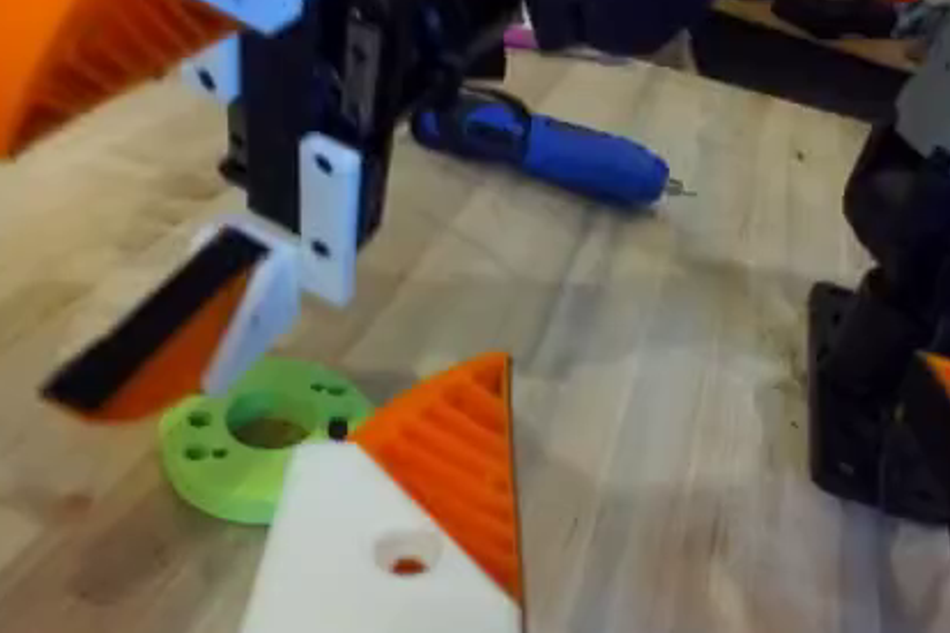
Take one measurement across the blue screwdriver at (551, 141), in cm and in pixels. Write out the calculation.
Physical size ≈ 4.3 cm
Edges: (540, 178), (558, 121)
Size in pixels = √((558 - 540)² + (178 - 121)²) = 60 px
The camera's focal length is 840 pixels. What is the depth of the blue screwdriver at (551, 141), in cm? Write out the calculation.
Depth = focal length · physical size / size in pixels = 840 · 4.3 / 60 = 60.2 cm
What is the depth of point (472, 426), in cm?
13.5
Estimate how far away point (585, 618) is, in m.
0.334
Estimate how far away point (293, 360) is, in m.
0.392
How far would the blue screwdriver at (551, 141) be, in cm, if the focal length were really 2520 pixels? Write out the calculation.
Depth = focal length · physical size / size in pixels = 2520 · 4.3 / 60 = 180.6 cm
